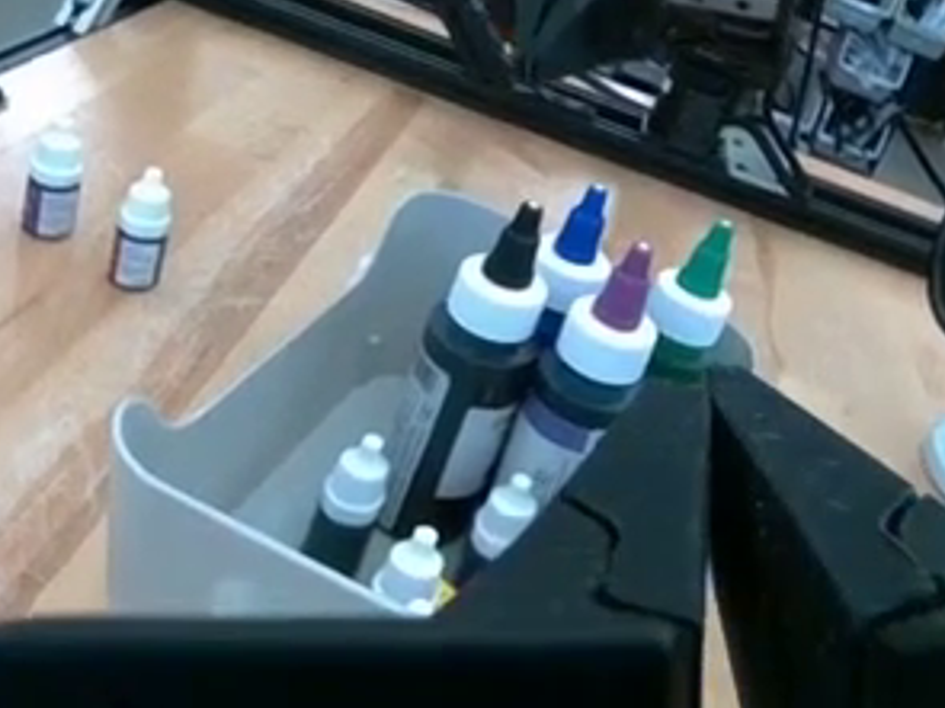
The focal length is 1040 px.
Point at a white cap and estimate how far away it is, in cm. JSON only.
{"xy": [357, 482], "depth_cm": 29.5}
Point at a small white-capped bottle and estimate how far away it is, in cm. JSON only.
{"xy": [142, 216], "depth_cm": 39.1}
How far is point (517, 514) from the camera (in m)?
0.305
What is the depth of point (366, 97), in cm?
66.2
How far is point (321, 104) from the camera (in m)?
0.625
